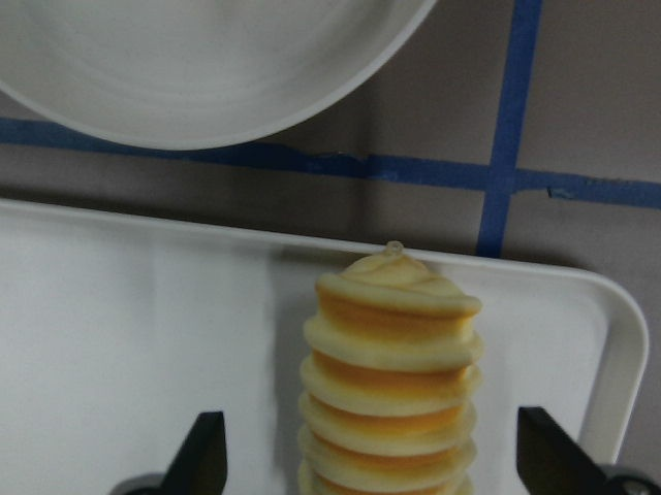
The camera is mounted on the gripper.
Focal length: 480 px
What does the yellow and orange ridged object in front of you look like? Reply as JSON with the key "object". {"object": "bread-like item"}
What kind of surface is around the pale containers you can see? A grey-brown surface with blue tape lines
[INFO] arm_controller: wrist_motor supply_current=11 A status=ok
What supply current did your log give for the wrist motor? The log gave a supply current of 11 A for the wrist motor.
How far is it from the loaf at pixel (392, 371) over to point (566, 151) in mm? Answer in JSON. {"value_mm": 105}
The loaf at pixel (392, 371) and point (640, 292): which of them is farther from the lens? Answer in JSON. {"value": "point (640, 292)"}
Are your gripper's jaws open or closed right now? Open
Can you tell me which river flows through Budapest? The Danube
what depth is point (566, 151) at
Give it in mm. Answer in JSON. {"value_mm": 179}
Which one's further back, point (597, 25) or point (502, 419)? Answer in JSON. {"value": "point (502, 419)"}
